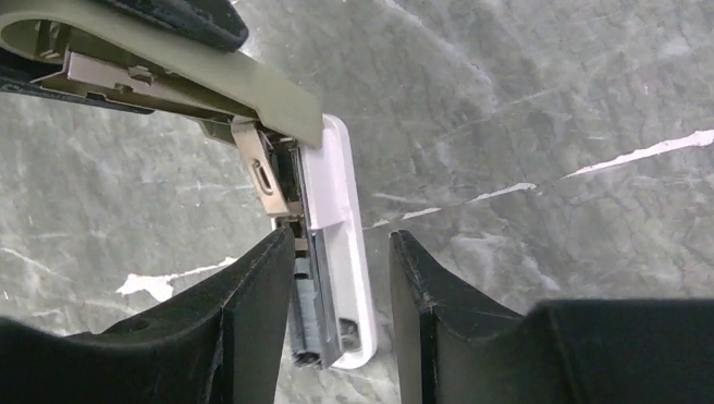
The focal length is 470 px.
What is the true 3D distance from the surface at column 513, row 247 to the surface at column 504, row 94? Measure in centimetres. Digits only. 6.6
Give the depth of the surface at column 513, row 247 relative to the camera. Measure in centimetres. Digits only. 20.0
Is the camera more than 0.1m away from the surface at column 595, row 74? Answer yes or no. yes
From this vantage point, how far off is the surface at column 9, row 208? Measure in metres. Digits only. 0.269
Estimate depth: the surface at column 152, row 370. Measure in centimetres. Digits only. 5.0
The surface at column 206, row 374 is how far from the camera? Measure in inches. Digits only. 2.7
